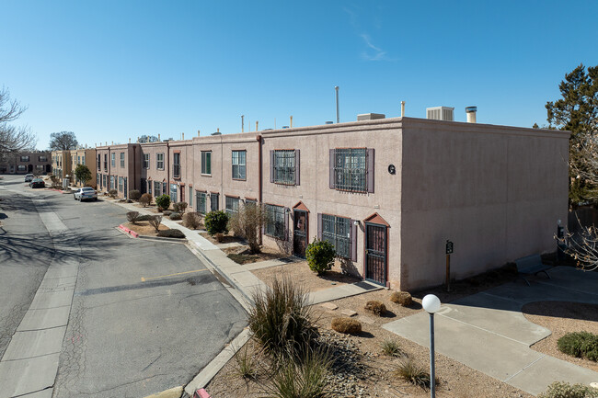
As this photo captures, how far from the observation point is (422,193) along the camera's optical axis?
13.4 m

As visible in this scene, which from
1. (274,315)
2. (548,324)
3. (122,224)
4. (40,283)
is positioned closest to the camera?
(274,315)

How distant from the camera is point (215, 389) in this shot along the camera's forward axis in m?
7.41

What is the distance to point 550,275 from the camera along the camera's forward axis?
16.0 meters

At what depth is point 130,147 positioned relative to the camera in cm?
4191

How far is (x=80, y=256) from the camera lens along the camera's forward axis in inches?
733

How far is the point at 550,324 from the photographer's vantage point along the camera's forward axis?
421 inches

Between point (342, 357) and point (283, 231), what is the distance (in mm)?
10910

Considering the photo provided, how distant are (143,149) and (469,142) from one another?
115ft

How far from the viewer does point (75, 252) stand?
19609 mm

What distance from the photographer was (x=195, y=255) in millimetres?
19016

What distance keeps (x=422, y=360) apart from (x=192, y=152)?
2510 centimetres

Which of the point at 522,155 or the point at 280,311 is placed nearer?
the point at 280,311

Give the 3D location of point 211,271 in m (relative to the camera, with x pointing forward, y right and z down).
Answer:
(16.23, -3.77, 3.11)

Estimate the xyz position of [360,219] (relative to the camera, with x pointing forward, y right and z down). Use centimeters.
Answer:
(1458, 235, 78)

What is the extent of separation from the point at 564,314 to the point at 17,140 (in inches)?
1658

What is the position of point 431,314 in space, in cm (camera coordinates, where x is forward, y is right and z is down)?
(634, 223, 194)

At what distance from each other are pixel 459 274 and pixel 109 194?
140ft

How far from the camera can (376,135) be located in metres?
13.9

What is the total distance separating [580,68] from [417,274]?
24034 millimetres

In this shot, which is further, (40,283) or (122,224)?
(122,224)

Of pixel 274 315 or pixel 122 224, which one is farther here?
pixel 122 224

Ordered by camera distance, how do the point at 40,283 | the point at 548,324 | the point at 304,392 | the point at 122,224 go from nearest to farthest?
the point at 304,392 → the point at 548,324 → the point at 40,283 → the point at 122,224
